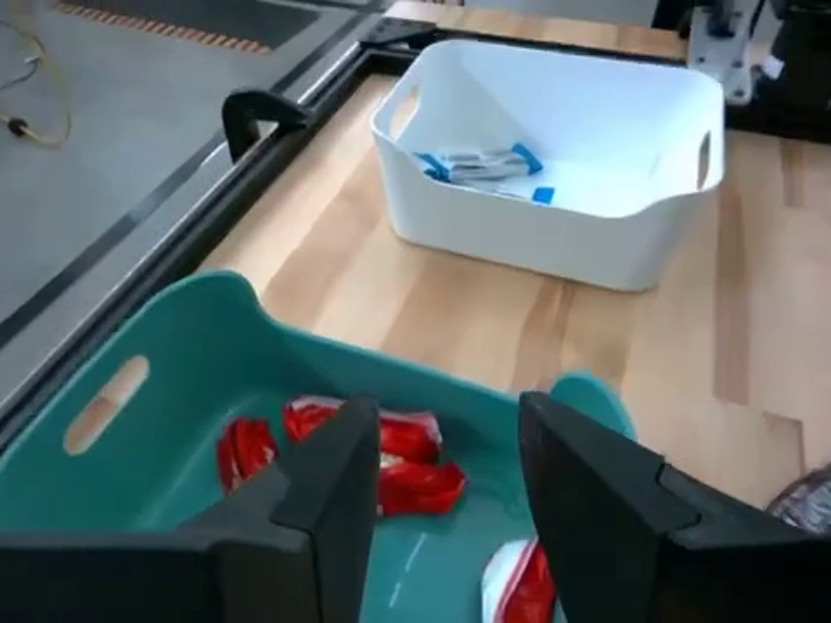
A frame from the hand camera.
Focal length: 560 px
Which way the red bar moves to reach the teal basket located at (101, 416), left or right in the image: left.
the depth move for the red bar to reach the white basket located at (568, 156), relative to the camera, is farther
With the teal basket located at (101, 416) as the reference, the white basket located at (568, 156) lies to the right in the picture.
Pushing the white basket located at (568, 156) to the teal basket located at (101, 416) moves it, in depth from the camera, closer
